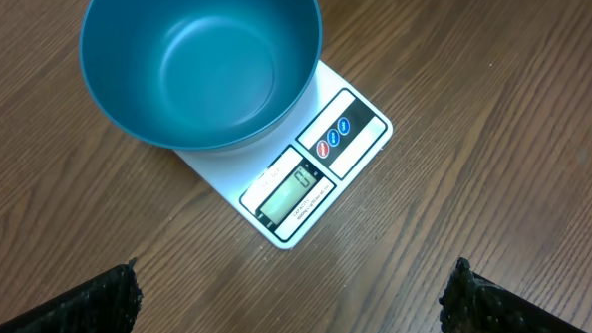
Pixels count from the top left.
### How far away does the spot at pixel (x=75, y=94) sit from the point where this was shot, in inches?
About 12.8 in.

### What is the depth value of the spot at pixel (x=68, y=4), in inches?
About 13.7 in.

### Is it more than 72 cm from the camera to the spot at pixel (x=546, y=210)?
No.

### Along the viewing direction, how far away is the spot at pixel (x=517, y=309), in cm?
About 6.9 cm.

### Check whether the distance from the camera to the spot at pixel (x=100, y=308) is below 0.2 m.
Yes.

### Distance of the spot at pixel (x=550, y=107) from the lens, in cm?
About 31.2 cm.

